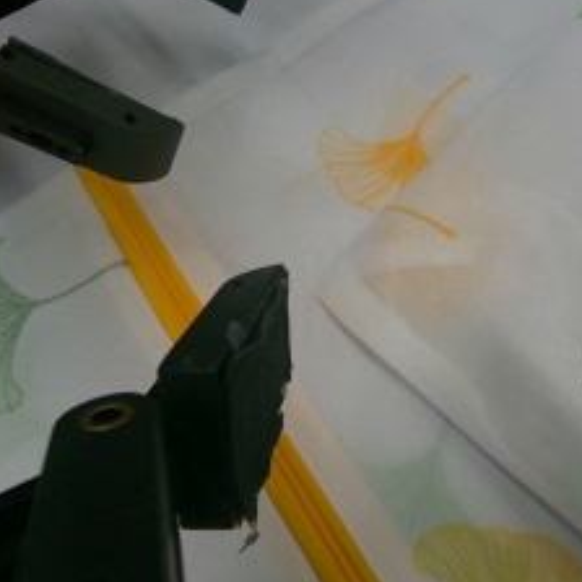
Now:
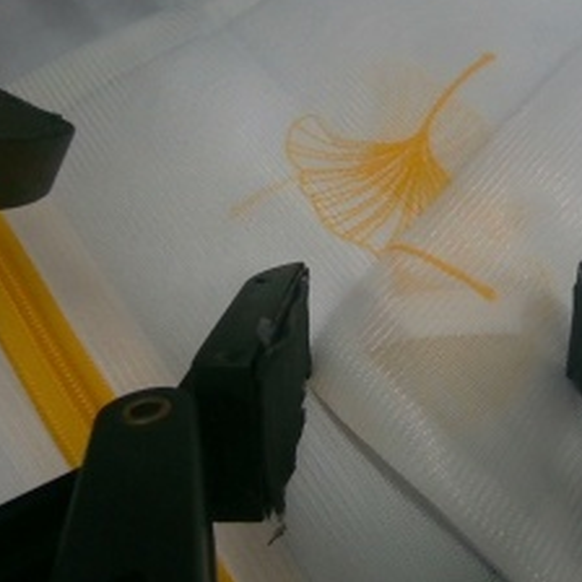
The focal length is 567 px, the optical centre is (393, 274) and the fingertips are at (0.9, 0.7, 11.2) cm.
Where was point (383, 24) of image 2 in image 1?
[390, 60]
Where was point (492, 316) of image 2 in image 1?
[455, 253]
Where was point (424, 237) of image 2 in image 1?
[411, 200]
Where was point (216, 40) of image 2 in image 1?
[275, 80]
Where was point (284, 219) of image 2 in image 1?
[315, 195]
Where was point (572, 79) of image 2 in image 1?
[524, 87]
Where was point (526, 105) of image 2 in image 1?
[490, 108]
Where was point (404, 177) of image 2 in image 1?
[400, 165]
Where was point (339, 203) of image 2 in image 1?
[354, 183]
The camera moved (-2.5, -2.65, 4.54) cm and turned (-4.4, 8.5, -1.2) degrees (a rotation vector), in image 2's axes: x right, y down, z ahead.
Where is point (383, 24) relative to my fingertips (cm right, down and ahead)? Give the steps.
In image 1: (390, 60)
Lens distortion: small
Without the rotation = (390, 60) rotated by (4.4, -8.5, 1.2) degrees = (309, 5)
Shift in x = 309 - 383 = -74 px
Pixels from centre = 309 - 393 = -84 px
Depth = (focal length * move right - pixels from centre * move ahead) / shift = (567 * (-2.5) - (-84) * 4.54) / (-74) = (-1417.5 - (-381.36)) / (-74) = -1036.14 / (-74) = 14.0 cm
Right of the camera = (x - centre x) * depth / focal length = (383 - 393) * 14.0 / 567 = -0.2 cm
Down from the camera = (y - centre y) * depth / focal length = (24 - 274) * 14.0 / 567 = -6.2 cm
Offset = (right, down, depth) - fingertips = (-0.2, -6.2, 14.0) - (0.9, 0.7, 11.2) = (-1.1, -6.9, 2.8) cm
Between the fingers? no
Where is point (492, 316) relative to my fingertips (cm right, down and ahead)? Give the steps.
In image 1: (455, 253)
Lens distortion: small
Without the rotation = (455, 253) rotated by (4.4, -8.5, 1.2) degrees = (372, 210)
Shift in x = 372 - 492 = -120 px
Pixels from centre = 372 - 393 = -21 px
Depth = (focal length * move right - pixels from centre * move ahead) / shift = (567 * (-2.5) - (-21) * 4.54) / (-120) = (-1417.5 - (-95.34)) / (-120) = -1322.16 / (-120) = 11.0 cm
Right of the camera = (x - centre x) * depth / focal length = (492 - 393) * 11.0 / 567 = 1.9 cm
Down from the camera = (y - centre y) * depth / focal length = (316 - 274) * 11.0 / 567 = 0.8 cm
Offset = (right, down, depth) - fingertips = (1.9, 0.8, 11.0) - (0.9, 0.7, 11.2) = (1.0, 0.1, -0.2) cm
Between the fingers? yes
